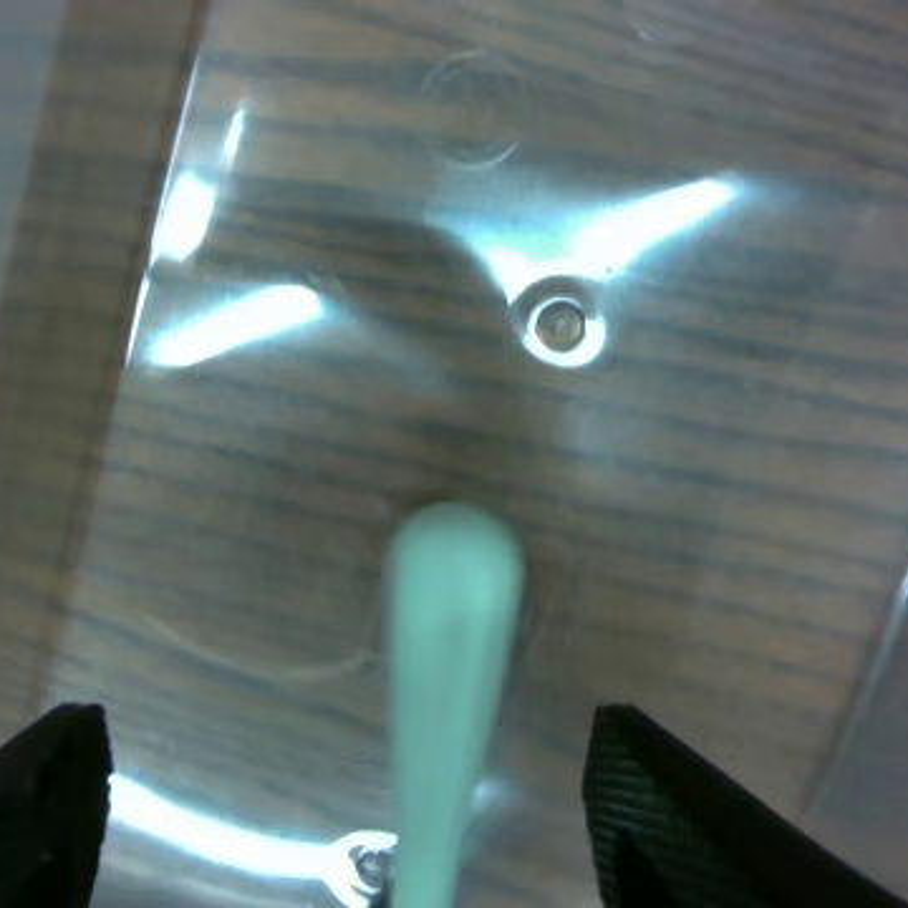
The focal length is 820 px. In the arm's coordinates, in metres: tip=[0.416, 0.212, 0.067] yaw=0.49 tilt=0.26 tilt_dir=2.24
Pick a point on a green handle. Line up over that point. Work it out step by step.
Green handle: at (455, 566)
Spot straight below the gripper: (352, 558)
Gap right in the image ≈ 0.020 m
Gap up in the image ≈ 0.002 m
Image right, in the arm's axes = (cos(yaw), sin(yaw)) = (cos(0.49), sin(0.49)) = (0.882, 0.471)
Image up, in the arm's axes = (-sin(yaw), cos(yaw)) = (-0.471, 0.882)
Move = gap right * image right + gap up * image up = 0.020 * (0.882, 0.471) + 0.002 * (-0.471, 0.882) = (0.017, 0.011) m
New position = tip + move = (0.416, 0.212) + (0.017, 0.011) = (0.433, 0.223) m
Distance to move = sqrt(0.017^2 + 0.011^2) = 0.02025 m
Lined up already (within 0.02 m)? 0.02025 >= 0.02, so no
